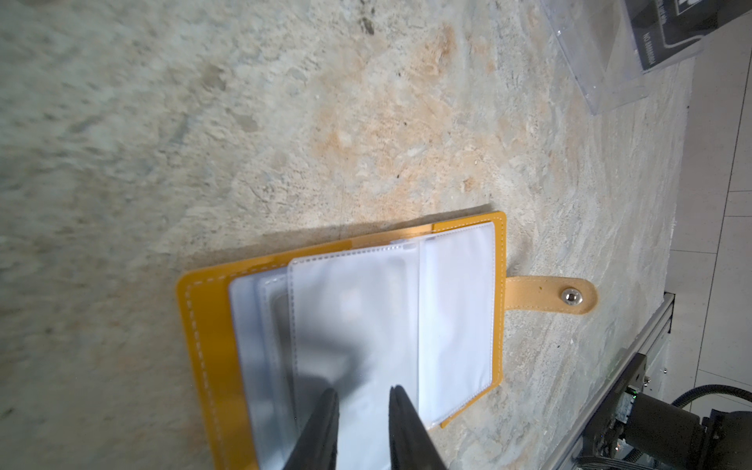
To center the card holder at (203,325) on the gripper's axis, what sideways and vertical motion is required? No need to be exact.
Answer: Left by 2 in; up by 1 in.
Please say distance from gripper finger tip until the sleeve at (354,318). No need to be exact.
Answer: About 1 in.
